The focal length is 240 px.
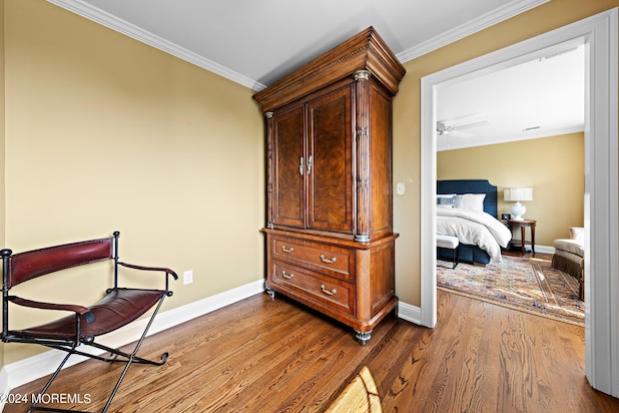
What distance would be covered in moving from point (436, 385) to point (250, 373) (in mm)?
1119

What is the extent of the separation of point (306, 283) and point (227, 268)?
0.86m

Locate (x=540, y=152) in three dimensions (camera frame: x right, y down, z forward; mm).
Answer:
(4664, -1081, 4747)

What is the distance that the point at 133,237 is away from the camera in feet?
6.15

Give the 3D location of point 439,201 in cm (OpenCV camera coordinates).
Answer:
(305, -11, 556)

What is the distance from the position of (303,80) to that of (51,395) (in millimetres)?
2683

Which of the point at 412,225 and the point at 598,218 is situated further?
the point at 412,225

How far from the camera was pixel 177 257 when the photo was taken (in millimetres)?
2105

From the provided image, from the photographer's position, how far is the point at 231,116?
2469mm

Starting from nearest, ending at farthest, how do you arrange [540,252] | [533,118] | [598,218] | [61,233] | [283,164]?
[598,218] < [61,233] < [283,164] < [533,118] < [540,252]

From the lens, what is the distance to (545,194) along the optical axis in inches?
186

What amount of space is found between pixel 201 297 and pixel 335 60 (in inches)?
93.4

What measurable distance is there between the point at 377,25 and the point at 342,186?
4.05 ft

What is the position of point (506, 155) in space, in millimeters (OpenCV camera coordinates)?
(4281, -1099, 5117)

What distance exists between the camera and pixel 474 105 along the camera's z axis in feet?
11.2

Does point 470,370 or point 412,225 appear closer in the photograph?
point 470,370

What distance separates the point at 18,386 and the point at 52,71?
192 cm

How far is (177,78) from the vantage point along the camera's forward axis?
2.09 metres

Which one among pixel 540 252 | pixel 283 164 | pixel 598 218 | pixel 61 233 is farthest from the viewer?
pixel 540 252

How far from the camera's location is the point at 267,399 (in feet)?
4.34

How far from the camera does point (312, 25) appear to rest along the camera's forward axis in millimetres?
1789

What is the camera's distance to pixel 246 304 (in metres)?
2.46

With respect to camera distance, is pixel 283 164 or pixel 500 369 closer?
pixel 500 369
